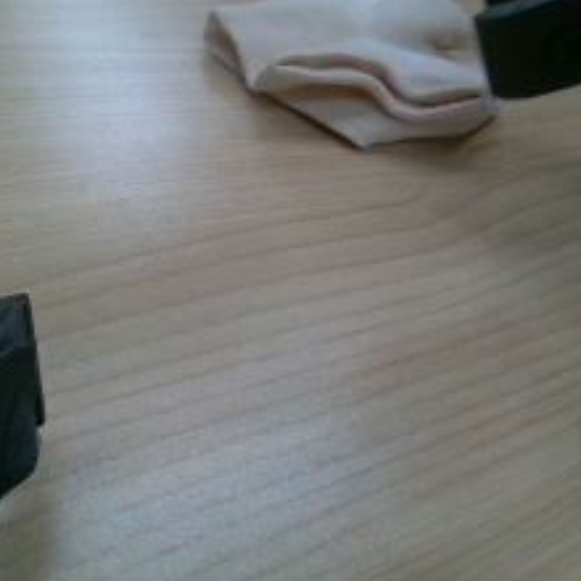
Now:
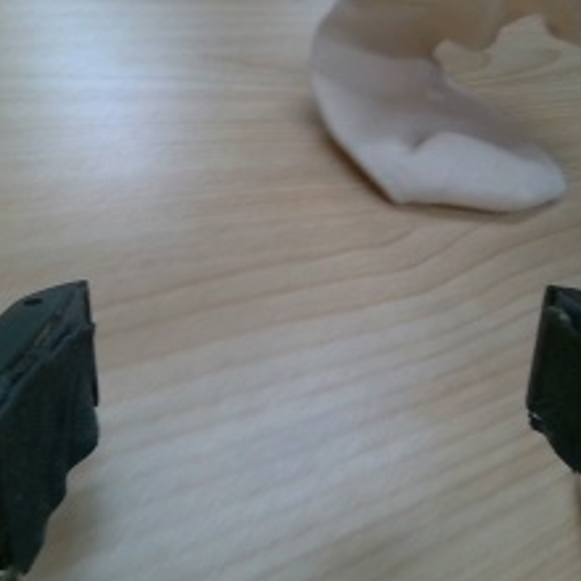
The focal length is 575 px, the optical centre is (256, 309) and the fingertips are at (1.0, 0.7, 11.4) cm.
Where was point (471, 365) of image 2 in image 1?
[487, 317]
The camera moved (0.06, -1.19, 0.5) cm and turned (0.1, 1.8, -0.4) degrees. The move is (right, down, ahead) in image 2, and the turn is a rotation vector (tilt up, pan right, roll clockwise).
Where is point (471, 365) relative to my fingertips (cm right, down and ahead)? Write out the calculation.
Match in image 1: (487, 317)
Lens distortion: small
Corrected for the turn = (487, 317) rotated by (-0.1, -1.8, 0.4) degrees = (466, 319)
Disparity in y = 319 - 365 = -46 px
Pixels from centre = 319 - 309 = 10 px
Depth = (focal length * move down - pixels from centre * move ahead) / disparity = (575 * (-1.19) - 10 * 0.5) / (-46) = (-684.25 - 5) / (-46) = -689.25 / (-46) = 15.0 cm
Right of the camera = (x - centre x) * depth / focal length = (471 - 256) * 15.0 / 575 = 5.6 cm
Down from the camera = (y - centre y) * depth / focal length = (365 - 309) * 15.0 / 575 = 1.5 cm
From the fingertips = (right, down, depth) - fingertips = (5.6, 1.5, 15.0) - (1.0, 0.7, 11.4) = (4.6, 0.8, 3.6) cm
Would closing now pinch that exact spot? no
